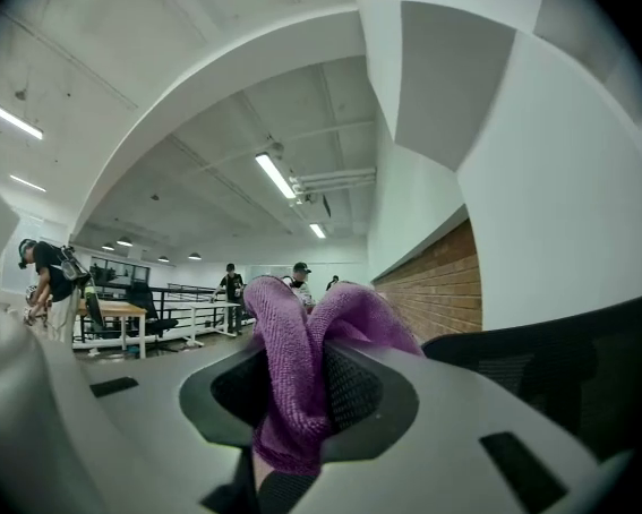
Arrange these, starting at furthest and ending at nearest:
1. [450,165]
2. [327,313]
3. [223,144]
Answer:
[223,144] → [450,165] → [327,313]

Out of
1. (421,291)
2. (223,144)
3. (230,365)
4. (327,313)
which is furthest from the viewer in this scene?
(223,144)

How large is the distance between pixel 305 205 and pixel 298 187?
722 mm

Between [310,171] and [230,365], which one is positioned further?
[310,171]

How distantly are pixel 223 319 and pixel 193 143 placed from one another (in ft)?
12.294

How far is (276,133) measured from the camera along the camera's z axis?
2.008 metres

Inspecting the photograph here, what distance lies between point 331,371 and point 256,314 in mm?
55

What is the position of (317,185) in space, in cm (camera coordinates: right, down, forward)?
(-4.2, -117.0, 265.0)

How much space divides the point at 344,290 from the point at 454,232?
95.6cm

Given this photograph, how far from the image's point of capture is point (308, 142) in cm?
219.6

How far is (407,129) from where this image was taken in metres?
0.413

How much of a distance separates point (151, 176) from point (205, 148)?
160.4cm

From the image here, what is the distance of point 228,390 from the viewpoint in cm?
5.6

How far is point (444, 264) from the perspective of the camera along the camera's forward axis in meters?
0.915

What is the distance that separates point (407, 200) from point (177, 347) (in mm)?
3737

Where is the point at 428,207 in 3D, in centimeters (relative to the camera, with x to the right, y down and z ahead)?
(56.0, -25.0, 80.2)

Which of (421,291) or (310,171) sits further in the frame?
(310,171)

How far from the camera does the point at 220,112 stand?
1533 mm

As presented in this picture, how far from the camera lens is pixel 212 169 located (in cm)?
252.9

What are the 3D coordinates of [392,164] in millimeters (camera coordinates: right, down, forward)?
(669, -839, 1413)

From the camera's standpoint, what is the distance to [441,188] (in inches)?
25.23

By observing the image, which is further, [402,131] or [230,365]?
[402,131]

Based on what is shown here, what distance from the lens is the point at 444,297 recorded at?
3.025ft
